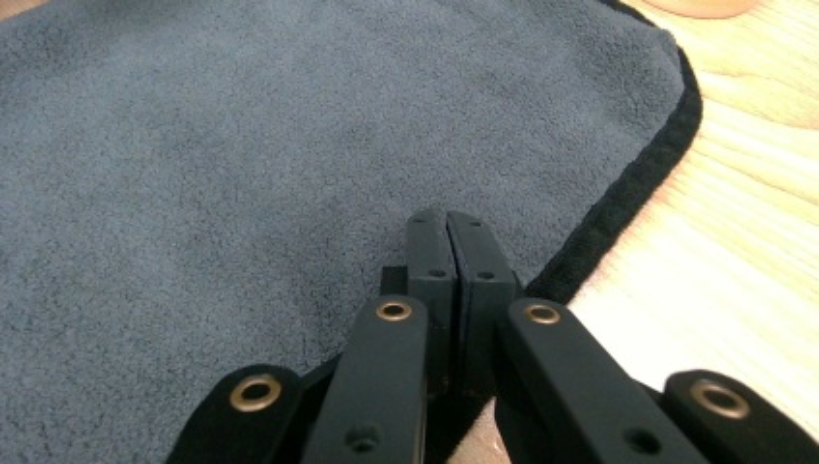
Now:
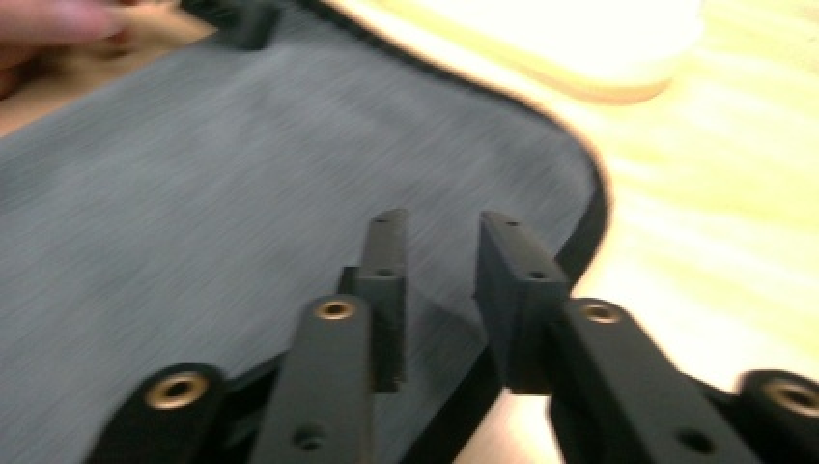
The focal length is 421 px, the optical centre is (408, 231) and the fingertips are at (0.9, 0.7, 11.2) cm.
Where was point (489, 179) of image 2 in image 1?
[571, 72]
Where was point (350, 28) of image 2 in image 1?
out of view
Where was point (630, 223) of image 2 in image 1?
[715, 132]
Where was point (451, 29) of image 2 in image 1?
out of view
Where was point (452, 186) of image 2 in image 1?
[532, 78]
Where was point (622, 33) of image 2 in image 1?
out of view
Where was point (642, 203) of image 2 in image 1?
[728, 115]
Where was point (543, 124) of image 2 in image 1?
[633, 17]
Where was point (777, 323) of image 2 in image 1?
out of view
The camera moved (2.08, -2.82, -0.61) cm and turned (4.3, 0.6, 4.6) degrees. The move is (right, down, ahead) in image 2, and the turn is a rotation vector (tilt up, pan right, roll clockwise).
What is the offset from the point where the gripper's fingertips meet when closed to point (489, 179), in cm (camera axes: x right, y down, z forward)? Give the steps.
Match in image 1: (571, 72)
Lens distortion: small
Corrected for the turn = (571, 72) rotated by (-4.3, -0.6, -4.6) degrees = (550, 96)
Disparity in y = 96 - 179 = -83 px
Pixels from centre = 96 - 231 = -135 px
Depth = (focal length * move down - pixels from centre * move ahead) / disparity = (421 * (-2.82) - (-135) * (-0.61)) / (-83) = (-1187.22 - 82.35) / (-83) = -1269.57 / (-83) = 15.3 cm
Right of the camera = (x - centre x) * depth / focal length = (489 - 408) * 15.3 / 421 = 2.9 cm
Down from the camera = (y - centre y) * depth / focal length = (179 - 231) * 15.3 / 421 = -1.9 cm
From the fingertips = (right, down, depth) - fingertips = (2.9, -1.9, 15.3) - (0.9, 0.7, 11.2) = (2.0, -2.6, 4.1) cm
Would closing now pinch that exact spot? no
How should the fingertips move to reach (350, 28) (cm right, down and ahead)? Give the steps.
Match in image 1: out of view, so can't triangulate
Depth by eye ≈ 20.3 cm
Right of the camera = (x - centre x) * depth / focal length = (350 - 408) * 20.3 / 421 = -2.8 cm
Down from the camera = (y - centre y) * depth / focal length = (28 - 231) * 20.3 / 421 = -9.8 cm
From the fingertips = (right, down, depth) - fingertips = (-2.8, -9.8, 20.3) - (0.9, 0.7, 11.2) = (-3.7, -10.5, 9.1) cm
Would closing now pinch that exact spot? no
